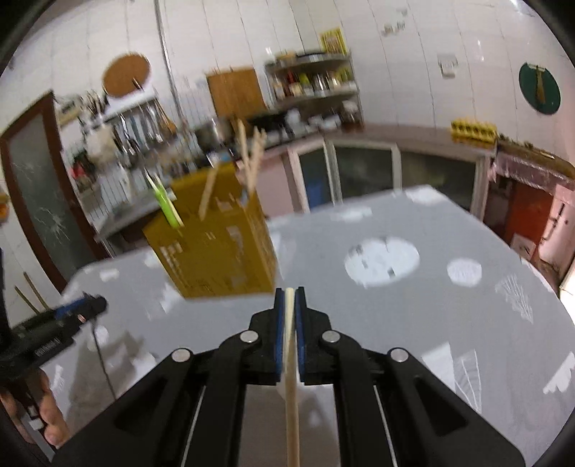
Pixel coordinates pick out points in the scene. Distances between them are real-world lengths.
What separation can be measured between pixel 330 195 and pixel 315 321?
5.301 ft

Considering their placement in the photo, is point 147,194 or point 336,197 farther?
point 336,197

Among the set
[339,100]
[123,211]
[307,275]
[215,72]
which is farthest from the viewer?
[339,100]

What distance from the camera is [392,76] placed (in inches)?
48.10

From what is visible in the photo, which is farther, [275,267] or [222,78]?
[222,78]

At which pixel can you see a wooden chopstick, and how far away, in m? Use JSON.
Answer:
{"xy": [291, 377], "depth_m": 0.099}

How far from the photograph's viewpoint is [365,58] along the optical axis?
1287mm

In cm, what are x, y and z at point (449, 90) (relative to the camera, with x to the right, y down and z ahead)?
(109.5, -98.7, 95.0)

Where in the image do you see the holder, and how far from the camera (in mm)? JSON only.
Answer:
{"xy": [216, 248], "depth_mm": 261}

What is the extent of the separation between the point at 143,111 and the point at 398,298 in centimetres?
167.7

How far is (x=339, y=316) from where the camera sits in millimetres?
240

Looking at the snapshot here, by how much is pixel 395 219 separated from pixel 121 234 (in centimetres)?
123.5

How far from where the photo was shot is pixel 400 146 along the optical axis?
1.013 m

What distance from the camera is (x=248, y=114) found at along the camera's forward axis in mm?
1583

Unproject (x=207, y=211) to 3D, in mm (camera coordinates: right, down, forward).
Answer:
(-121, -36, 318)

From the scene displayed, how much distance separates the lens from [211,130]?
115.0cm

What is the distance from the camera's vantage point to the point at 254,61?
1443 millimetres

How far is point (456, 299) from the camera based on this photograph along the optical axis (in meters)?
0.205

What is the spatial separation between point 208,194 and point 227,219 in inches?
3.01
